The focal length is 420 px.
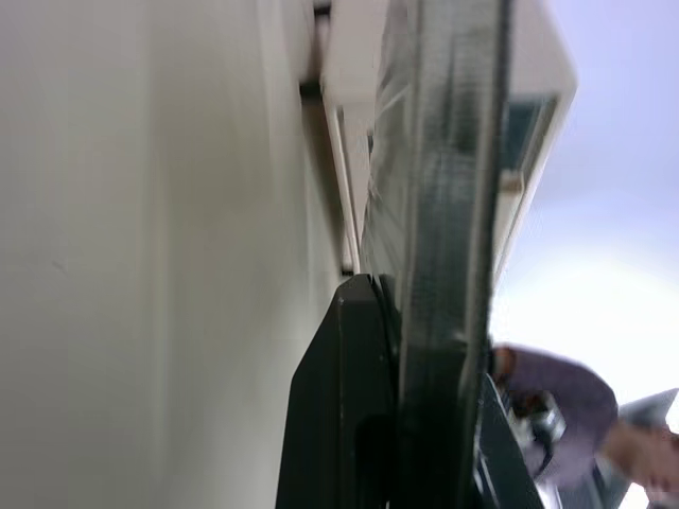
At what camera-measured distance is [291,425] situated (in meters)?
0.06

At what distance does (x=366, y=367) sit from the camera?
63 mm

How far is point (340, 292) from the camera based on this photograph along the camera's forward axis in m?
0.08

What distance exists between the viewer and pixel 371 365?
0.06 metres

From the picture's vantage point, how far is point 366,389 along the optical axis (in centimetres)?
6.1

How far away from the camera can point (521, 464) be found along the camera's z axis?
6.1cm
